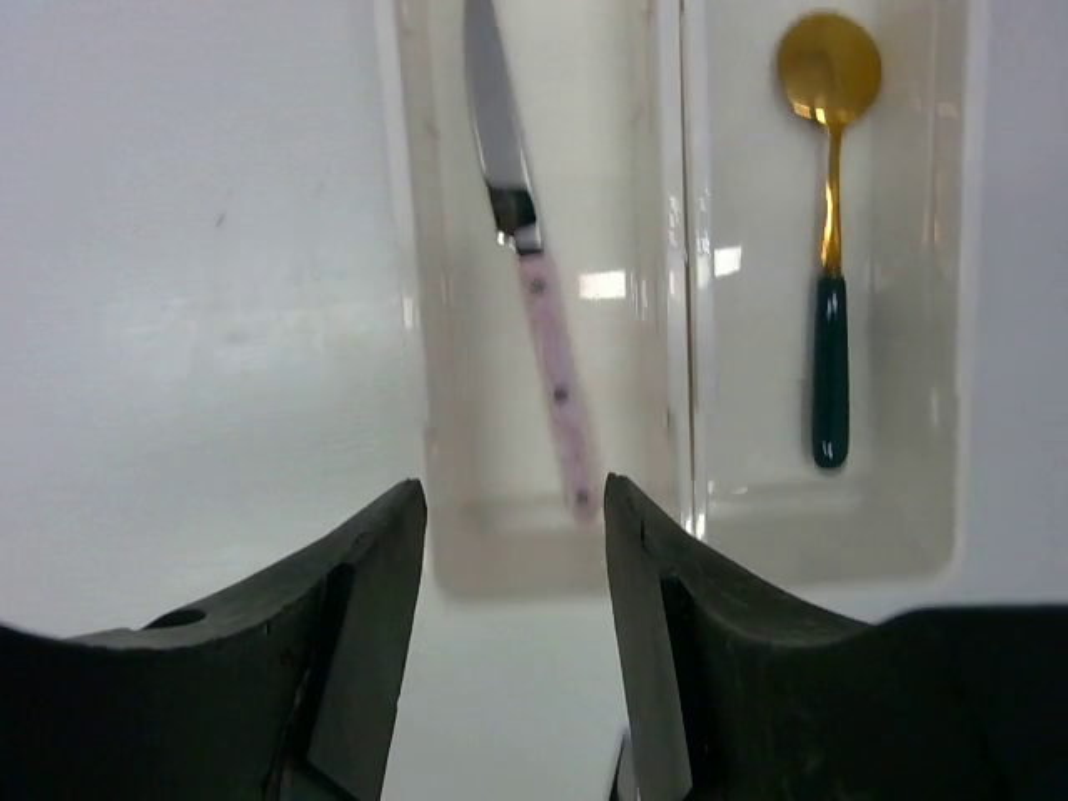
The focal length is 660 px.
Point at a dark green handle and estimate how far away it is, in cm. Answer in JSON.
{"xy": [831, 324], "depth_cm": 26.7}
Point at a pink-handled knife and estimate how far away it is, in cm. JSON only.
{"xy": [498, 137], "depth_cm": 26.2}
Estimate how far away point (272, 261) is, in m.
0.277
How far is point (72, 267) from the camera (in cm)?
27.9
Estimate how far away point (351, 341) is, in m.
0.283
